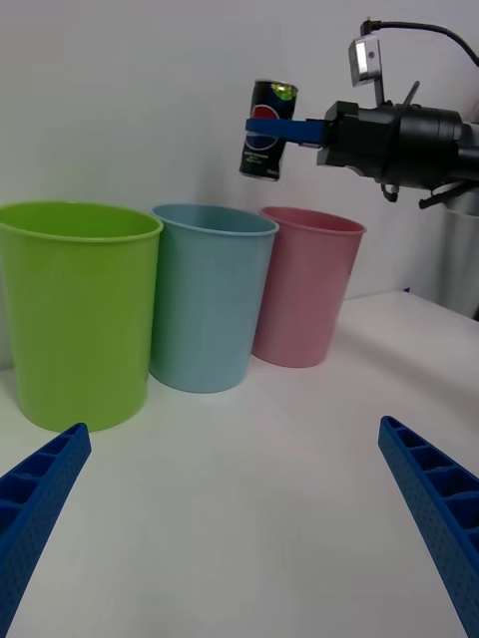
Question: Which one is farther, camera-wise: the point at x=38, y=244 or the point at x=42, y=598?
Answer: the point at x=38, y=244

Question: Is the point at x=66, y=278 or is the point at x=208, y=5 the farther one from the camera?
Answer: the point at x=208, y=5

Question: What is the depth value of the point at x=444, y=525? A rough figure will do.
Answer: approx. 4 inches

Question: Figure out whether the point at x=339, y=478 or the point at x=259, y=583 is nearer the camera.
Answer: the point at x=259, y=583

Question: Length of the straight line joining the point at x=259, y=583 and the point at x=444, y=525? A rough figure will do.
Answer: approx. 10 inches

